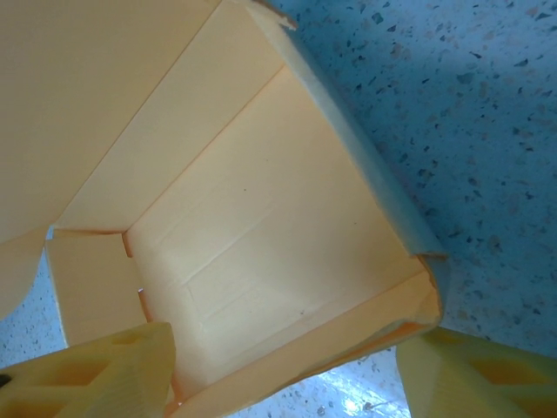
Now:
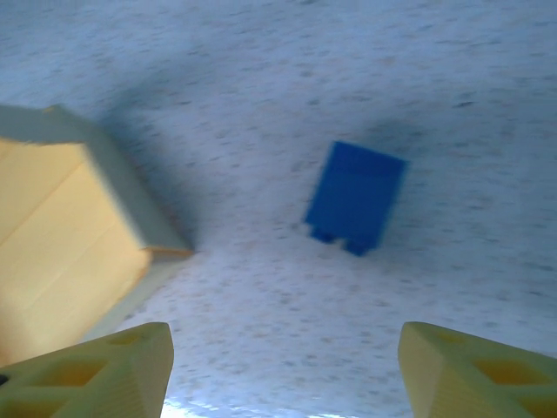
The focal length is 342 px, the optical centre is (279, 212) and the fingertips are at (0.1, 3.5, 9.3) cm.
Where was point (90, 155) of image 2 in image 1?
[294, 52]
